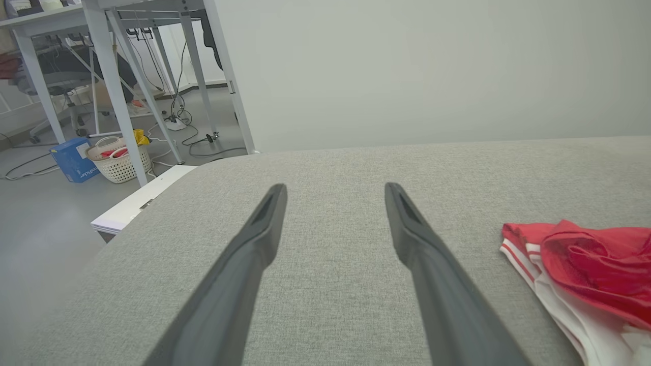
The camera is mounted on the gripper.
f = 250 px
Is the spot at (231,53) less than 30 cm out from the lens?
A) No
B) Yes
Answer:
A)
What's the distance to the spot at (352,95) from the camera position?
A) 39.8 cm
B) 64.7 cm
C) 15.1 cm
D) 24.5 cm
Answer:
B)
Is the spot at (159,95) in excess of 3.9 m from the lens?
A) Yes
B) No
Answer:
B)
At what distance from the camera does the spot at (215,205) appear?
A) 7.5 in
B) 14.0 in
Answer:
B)
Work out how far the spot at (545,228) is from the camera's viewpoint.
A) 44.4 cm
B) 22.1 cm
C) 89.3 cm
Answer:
B)
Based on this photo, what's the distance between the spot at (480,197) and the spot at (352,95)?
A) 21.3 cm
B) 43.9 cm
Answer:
B)
